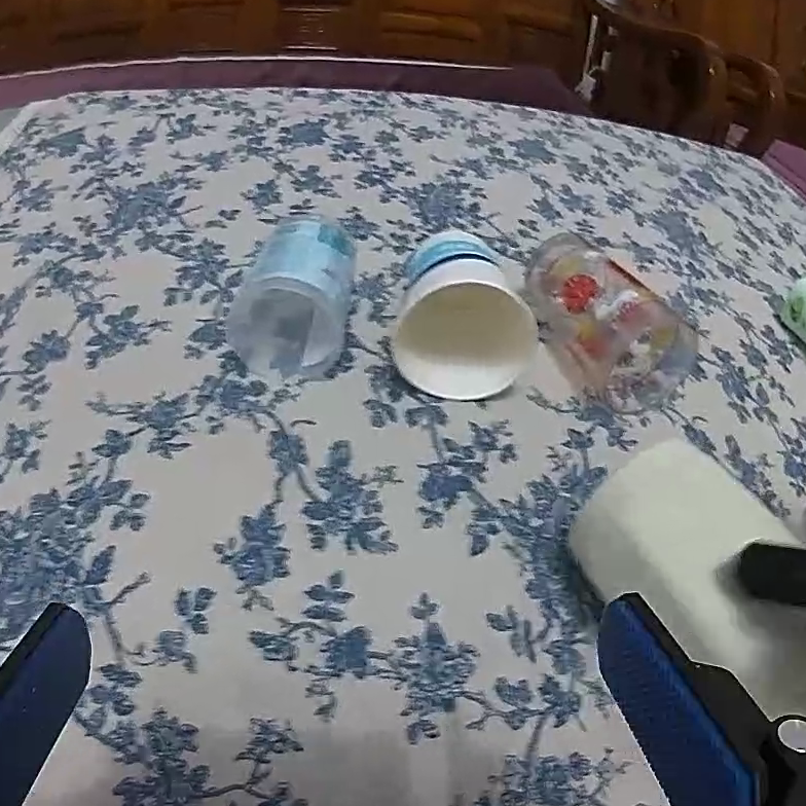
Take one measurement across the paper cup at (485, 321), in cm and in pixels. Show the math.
Actual size ~ 6.8 cm
Opposite edges: (403, 304), (537, 333)
Apparent size = sqrt((537 - 403)**2 + (333 - 304)**2) = 137 px
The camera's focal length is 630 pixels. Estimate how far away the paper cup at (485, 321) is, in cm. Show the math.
Depth = focal length * actual size / apparent size = 630 * 6.8 / 137 = 31.3 cm
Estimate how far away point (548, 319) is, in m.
0.36
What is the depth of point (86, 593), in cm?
23.7
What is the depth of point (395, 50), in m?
1.17
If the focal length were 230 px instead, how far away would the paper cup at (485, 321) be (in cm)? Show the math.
Depth = focal length * actual size / apparent size = 230 * 6.8 / 137 = 11.4 cm
